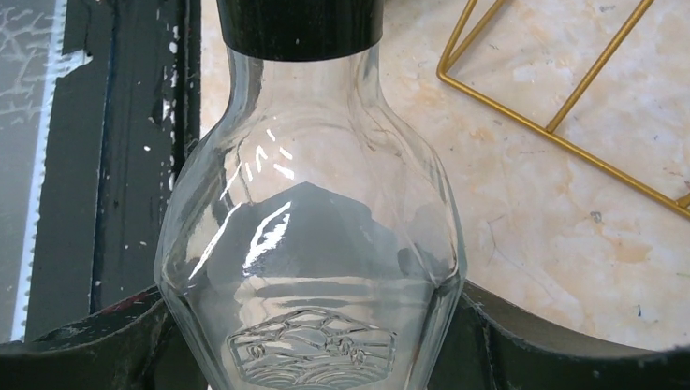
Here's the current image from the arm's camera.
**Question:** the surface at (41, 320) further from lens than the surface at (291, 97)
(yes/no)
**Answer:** Yes

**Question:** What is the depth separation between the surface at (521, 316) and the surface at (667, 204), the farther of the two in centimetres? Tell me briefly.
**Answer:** 15.5 cm, approximately.

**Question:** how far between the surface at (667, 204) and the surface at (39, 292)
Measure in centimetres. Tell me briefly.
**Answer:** Around 43.1 cm.

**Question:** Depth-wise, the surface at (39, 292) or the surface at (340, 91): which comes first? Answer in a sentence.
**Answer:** The surface at (340, 91) is closer.

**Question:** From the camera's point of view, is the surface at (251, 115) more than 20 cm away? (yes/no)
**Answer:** No

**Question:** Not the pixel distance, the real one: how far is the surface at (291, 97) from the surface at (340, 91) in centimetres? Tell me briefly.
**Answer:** ~0.9 cm

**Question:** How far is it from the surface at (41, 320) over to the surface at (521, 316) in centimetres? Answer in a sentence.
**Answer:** I'd say 33.3 cm.

